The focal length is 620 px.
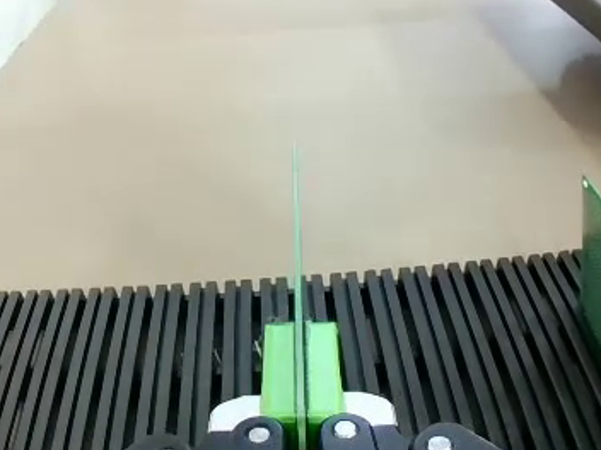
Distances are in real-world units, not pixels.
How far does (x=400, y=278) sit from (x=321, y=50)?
0.29 metres

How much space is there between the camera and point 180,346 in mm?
248

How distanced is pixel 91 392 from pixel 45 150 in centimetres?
22.9

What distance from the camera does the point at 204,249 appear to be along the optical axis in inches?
12.07

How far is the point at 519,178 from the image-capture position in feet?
1.14

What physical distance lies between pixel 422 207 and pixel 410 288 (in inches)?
2.98

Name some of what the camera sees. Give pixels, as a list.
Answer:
- held PCB (297, 244)

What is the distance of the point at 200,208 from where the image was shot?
0.34 m

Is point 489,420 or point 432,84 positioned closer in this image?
point 489,420

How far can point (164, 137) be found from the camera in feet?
1.32

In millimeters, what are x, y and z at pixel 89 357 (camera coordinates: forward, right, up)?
(240, -86, -55)

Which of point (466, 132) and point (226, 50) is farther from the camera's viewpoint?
point (226, 50)

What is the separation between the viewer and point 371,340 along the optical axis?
0.25 meters

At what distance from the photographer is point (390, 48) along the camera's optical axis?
51.0 centimetres

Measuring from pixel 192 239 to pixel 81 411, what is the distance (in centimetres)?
11.8

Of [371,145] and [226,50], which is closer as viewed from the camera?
[371,145]

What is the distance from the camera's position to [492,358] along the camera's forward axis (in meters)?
0.23

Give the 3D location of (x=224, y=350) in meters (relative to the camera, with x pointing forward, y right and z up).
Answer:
(0.241, -0.030, -0.050)
